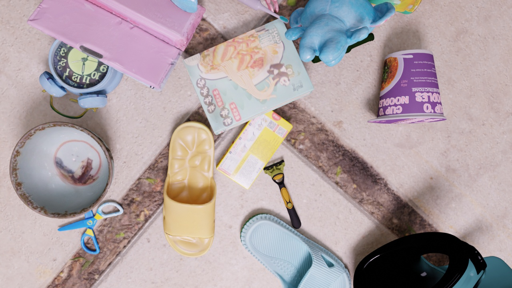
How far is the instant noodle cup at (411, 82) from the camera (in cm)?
67.5
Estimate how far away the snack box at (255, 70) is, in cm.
65.8
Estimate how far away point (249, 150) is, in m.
0.686
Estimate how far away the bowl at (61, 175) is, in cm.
63.5
